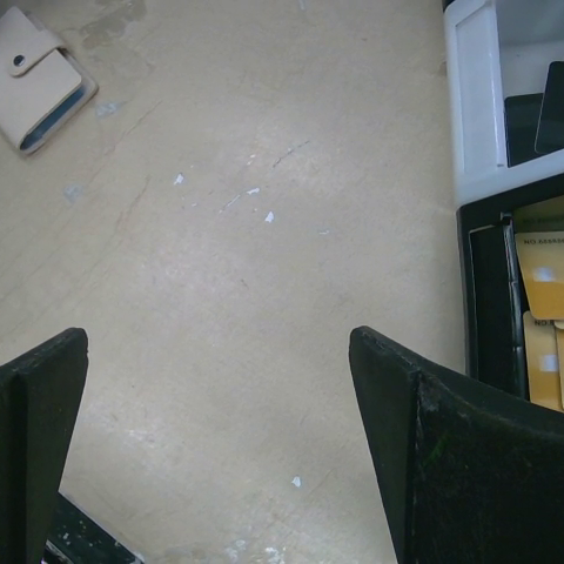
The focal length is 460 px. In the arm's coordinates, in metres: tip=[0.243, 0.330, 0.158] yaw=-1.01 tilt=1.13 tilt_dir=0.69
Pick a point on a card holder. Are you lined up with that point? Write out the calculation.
Card holder: at (28, 82)
Where the gripper would land if lowered vertically: (279, 362)
Gap right in the image ≈ -0.180 m
Gap up in the image ≈ 0.212 m
Image right, in the arm's axes = (cos(yaw), sin(yaw)) = (cos(-1.01), sin(-1.01)) = (0.532, -0.847)
Image up, in the arm's axes = (-sin(yaw), cos(yaw)) = (0.847, 0.532)
Move = gap right * image right + gap up * image up = -0.180 * (0.532, -0.847) + 0.212 * (0.847, 0.532) = (0.084, 0.265) m
Goal = tip + move = (0.243, 0.330) + (0.084, 0.265) = (0.327, 0.595) m
Distance to move = sqrt(0.084^2 + 0.265^2) = 0.278 m
Lined up (within 0.02 m)? 0.278 >= 0.02, so no
